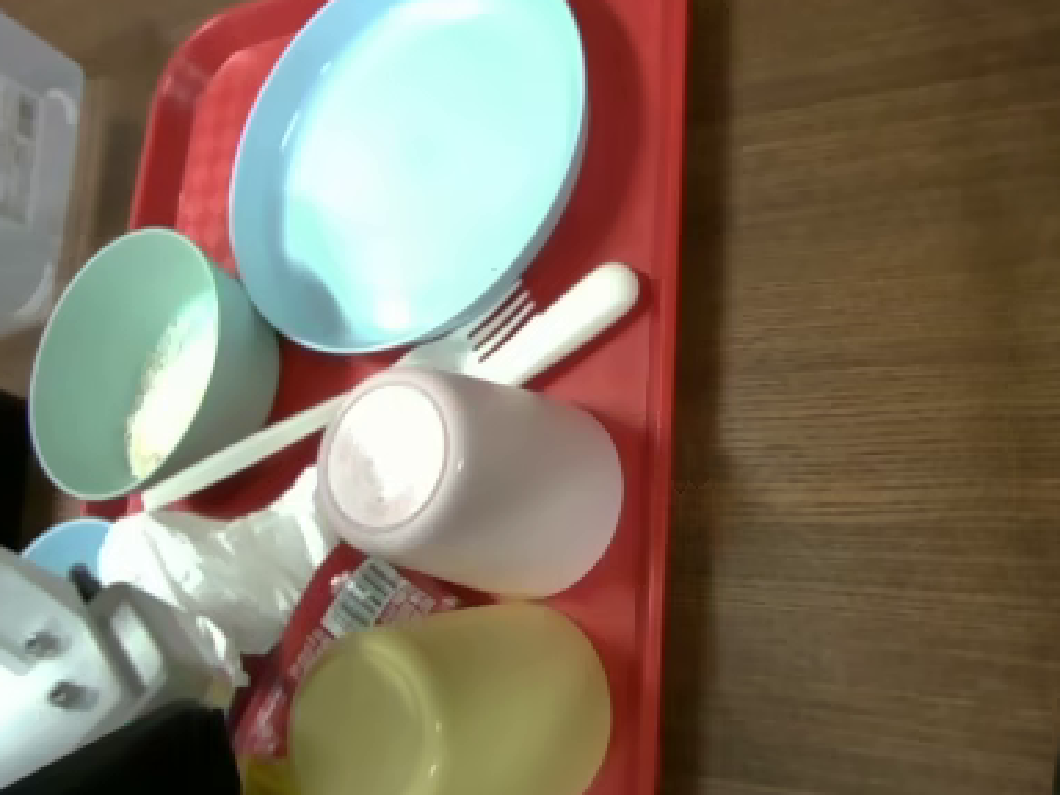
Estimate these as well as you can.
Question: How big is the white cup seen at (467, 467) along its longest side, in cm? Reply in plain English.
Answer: Probably 9.9 centimeters.

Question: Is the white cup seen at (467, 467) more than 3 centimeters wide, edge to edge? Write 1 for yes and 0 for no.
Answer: 1

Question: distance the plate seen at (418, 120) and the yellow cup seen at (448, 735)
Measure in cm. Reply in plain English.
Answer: I get 27.5 centimeters.

